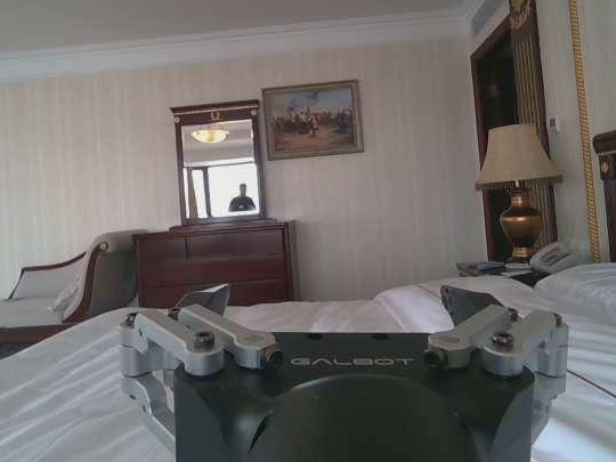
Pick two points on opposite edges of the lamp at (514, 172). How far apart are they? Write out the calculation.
Real size: about 58.3 cm
Edges: (494, 128), (540, 229)
Apparent size = sqrt((540 - 494)^2 + (229 - 128)^2) = 111 px
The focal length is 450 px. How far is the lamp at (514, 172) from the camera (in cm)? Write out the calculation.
Distance from the camera = focal length * real size / apparent size = 450 * 58.3 / 111 = 236.4 cm
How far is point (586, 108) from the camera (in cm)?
206.1
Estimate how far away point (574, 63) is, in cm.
212.2
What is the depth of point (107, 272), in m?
3.134
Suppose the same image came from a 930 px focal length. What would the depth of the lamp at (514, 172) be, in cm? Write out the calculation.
Distance from the camera = focal length * real size / apparent size = 930 * 58.3 / 111 = 488.5 cm
